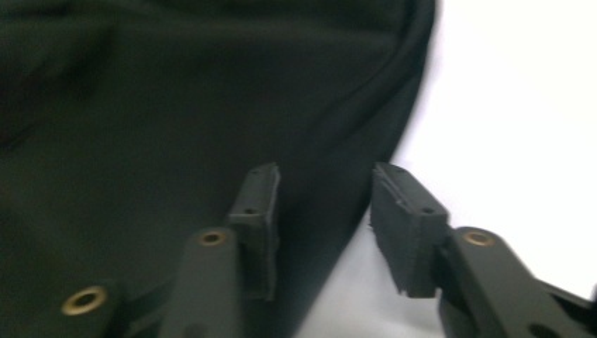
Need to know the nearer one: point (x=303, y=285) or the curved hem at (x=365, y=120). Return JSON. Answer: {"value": "point (x=303, y=285)"}
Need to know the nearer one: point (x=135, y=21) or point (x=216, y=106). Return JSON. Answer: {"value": "point (x=216, y=106)"}
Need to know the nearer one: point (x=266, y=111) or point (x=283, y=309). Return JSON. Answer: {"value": "point (x=283, y=309)"}
